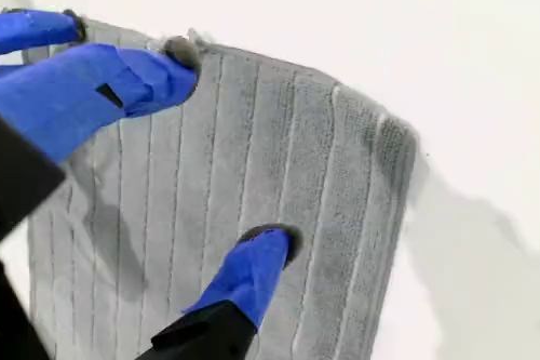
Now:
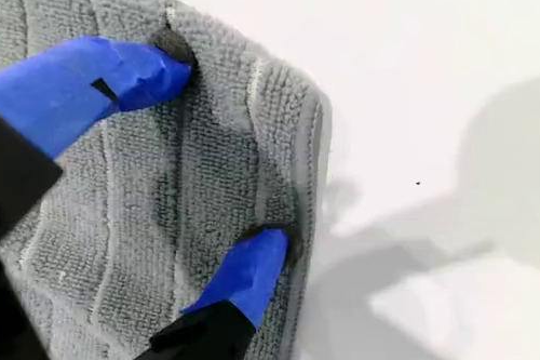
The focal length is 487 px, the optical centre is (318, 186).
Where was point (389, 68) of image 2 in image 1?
[429, 98]
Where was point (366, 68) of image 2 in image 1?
[416, 100]
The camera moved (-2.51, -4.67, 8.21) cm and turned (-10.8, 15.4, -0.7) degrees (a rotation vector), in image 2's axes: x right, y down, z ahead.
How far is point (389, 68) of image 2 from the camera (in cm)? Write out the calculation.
Same point in image 1: (429, 98)
Lens distortion: small
Corrected for the turn = (429, 98) rotated by (10.8, -15.4, 0.7) degrees = (300, 2)
Parallax in x = 300 − 389 = -89 px
Pixels from centre = 300 − 318 = -18 px
Depth = (focal length × move right − pixels from centre × move ahead) / parallax = (487 × (-2.51) − (-18) × 8.21) / (-89) = (-1222.37 − (-147.78)) / (-89) = -1074.59 / (-89) = 12.1 cm
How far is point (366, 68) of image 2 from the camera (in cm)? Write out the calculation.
Same point in image 1: (416, 100)
Lens distortion: small
Corrected for the turn = (416, 100) rotated by (10.8, -15.4, 0.7) degrees = (287, 3)
Parallax in x = 287 − 366 = -79 px
Pixels from centre = 287 − 318 = -31 px
Depth = (focal length × move right − pixels from centre × move ahead) / parallax = (487 × (-2.51) − (-31) × 8.21) / (-79) = (-1222.37 − (-254.51)) / (-79) = -967.86 / (-79) = 12.3 cm
